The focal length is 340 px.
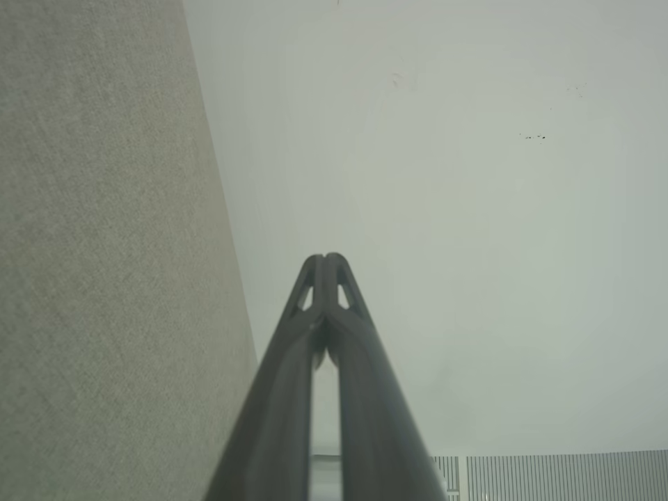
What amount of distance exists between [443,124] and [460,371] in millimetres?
709

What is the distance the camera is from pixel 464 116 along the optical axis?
57.0 cm

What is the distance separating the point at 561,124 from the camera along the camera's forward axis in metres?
0.576

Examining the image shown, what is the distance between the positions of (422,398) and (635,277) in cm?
65.1

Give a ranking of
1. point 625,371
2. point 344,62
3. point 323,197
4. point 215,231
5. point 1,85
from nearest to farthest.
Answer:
point 1,85 → point 215,231 → point 344,62 → point 323,197 → point 625,371

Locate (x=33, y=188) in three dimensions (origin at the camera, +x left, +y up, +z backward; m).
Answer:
(0.138, 0.028, -0.153)

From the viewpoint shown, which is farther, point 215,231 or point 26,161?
point 215,231

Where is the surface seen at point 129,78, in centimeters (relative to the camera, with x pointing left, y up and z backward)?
(13.6, 11.5, -22.2)

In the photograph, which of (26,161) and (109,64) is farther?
(109,64)

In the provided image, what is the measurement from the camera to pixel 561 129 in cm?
58.2

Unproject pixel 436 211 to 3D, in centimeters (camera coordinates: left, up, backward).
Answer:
(-20.5, 7.7, -67.8)

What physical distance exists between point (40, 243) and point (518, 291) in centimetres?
86.7

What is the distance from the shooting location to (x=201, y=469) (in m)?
0.334

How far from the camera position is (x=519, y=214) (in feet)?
2.234

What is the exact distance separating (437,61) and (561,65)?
205 mm

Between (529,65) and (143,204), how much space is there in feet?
1.943

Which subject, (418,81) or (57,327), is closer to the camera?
(57,327)

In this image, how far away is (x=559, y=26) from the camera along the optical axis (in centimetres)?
49.0

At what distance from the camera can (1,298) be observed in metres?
0.140

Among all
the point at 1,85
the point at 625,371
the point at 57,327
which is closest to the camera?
the point at 1,85

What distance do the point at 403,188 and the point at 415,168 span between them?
0.146 feet

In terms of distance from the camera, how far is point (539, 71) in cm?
52.8

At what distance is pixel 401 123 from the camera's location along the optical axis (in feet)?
1.891
